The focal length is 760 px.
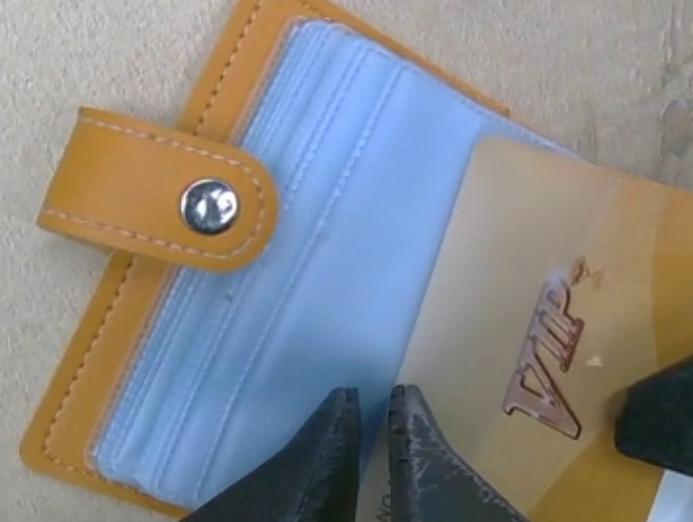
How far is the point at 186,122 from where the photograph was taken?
5.66 inches

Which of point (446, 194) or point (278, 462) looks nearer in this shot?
point (278, 462)

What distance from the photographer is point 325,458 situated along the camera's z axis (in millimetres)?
103

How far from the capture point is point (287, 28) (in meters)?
0.143

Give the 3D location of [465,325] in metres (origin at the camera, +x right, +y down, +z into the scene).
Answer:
(0.024, 0.013, 0.151)

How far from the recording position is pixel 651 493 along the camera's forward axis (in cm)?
15.0

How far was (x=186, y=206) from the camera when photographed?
0.422 ft

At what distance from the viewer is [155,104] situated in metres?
0.146

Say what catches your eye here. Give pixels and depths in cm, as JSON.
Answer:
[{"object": "pale blue pocket", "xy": [307, 251], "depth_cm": 14.1}, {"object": "tab clasp", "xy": [153, 192], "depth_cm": 12.8}]

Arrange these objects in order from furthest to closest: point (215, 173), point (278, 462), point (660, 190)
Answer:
point (660, 190) > point (215, 173) > point (278, 462)

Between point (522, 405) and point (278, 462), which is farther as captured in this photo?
point (522, 405)

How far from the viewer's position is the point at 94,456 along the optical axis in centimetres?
14.5

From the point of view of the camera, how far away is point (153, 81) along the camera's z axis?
145mm

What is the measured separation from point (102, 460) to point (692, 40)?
0.155 m

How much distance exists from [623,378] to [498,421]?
27mm

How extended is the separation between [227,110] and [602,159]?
84 millimetres

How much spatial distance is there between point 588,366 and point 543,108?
56mm

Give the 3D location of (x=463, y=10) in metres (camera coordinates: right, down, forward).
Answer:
(0.024, -0.052, 0.157)
